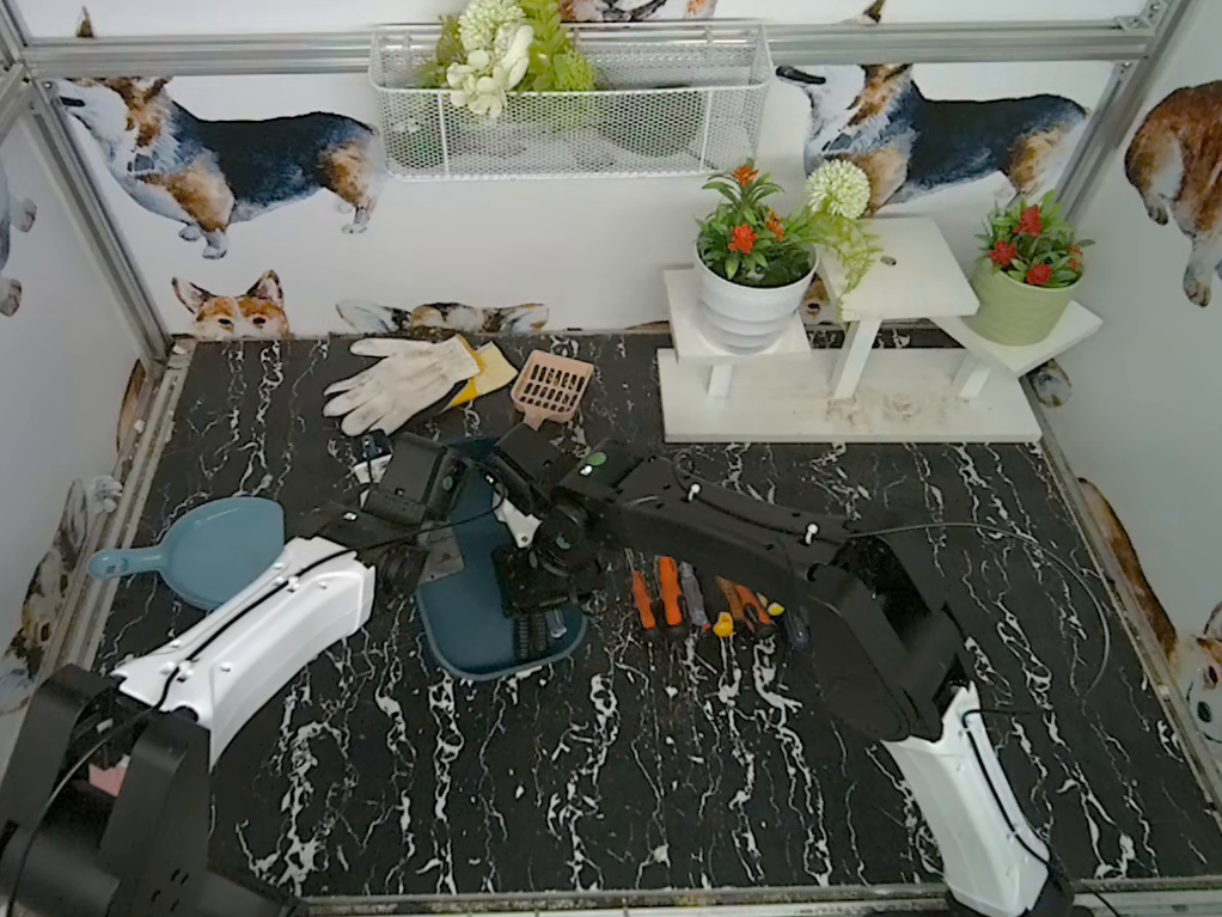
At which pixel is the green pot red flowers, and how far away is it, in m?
(1025, 277), 0.942 m
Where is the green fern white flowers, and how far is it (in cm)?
(518, 37), 79.5 cm
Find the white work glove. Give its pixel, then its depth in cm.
(407, 374), 117.5 cm
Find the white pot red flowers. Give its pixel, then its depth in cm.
(755, 262), 89.4 cm
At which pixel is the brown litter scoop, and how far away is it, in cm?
(555, 389), 118.2 cm
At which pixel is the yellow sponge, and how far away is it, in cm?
(494, 367), 118.7 cm
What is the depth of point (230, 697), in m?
0.488
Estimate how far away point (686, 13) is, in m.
0.943
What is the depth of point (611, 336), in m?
1.240
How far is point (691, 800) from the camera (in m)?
0.845
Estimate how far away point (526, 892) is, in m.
0.801
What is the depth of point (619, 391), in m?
1.186
